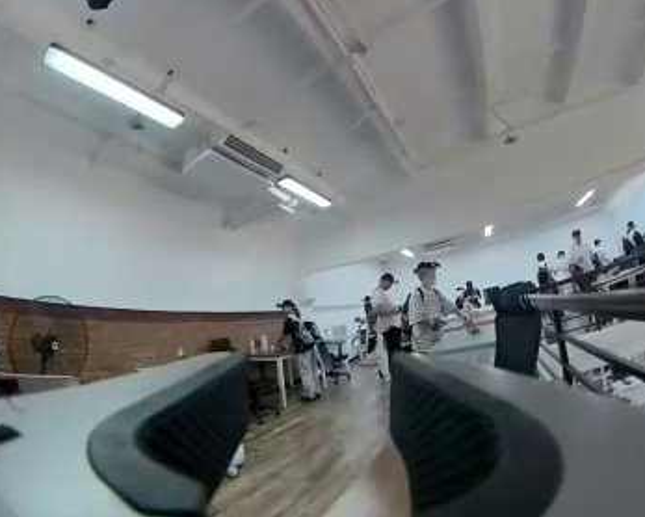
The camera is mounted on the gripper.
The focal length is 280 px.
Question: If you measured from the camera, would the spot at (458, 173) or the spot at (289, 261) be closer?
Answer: spot at (458, 173)

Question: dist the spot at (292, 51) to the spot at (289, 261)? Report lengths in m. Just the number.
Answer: 3.88

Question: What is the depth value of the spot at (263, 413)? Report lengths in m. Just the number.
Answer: 3.44

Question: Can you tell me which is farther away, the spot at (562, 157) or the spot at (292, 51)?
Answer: spot at (562, 157)

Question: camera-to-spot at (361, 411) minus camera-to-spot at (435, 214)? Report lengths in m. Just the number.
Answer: -1.20

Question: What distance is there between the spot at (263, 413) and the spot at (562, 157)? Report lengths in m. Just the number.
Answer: 5.69

